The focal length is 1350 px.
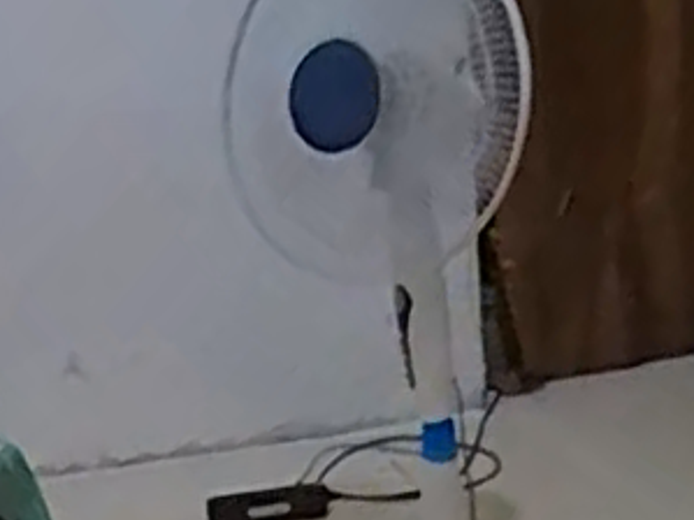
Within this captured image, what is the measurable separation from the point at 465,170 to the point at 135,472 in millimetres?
1063

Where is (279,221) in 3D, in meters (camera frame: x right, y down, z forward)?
(-0.081, -0.046, 1.646)

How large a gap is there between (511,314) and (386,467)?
0.592m

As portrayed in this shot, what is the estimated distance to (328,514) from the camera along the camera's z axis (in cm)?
221.0

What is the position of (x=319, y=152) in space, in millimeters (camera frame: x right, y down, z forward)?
(-31, -122, 1546)

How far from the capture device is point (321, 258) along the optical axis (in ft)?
5.415

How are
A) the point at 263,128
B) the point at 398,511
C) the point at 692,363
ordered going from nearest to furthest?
the point at 263,128 → the point at 398,511 → the point at 692,363

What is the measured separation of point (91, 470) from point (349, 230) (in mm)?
1005

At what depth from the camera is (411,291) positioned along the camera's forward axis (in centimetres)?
160.8

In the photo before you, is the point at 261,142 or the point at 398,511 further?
the point at 398,511

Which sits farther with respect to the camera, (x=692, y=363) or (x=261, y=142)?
(x=692, y=363)

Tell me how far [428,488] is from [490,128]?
2.617 ft

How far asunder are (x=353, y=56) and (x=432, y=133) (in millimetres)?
119

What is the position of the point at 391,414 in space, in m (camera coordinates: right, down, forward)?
(0.070, 0.245, 2.129)

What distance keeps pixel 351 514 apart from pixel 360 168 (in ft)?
2.810

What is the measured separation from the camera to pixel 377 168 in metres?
1.511

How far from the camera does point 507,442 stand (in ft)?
9.481

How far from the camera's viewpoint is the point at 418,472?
6.870ft

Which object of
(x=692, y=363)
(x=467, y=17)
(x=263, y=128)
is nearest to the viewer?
(x=467, y=17)

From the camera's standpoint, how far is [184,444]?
2.331 metres

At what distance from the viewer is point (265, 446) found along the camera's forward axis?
2.252 metres

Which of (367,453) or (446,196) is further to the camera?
(367,453)

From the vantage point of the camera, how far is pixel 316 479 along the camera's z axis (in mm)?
2251
